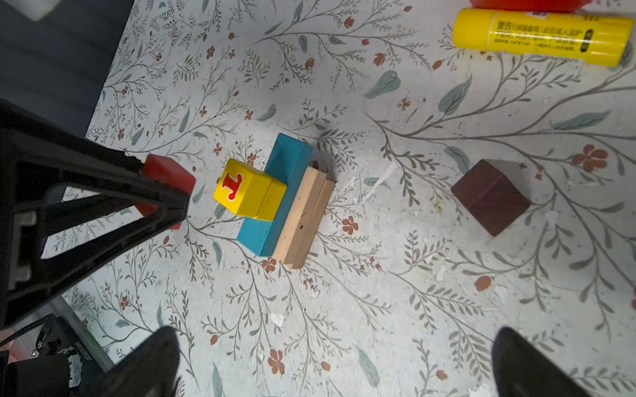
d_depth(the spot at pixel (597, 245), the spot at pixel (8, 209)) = 60 mm
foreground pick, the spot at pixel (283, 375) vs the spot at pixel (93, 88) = The spot at pixel (283, 375)
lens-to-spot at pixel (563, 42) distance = 171 mm
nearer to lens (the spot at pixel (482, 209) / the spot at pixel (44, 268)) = The spot at pixel (44, 268)
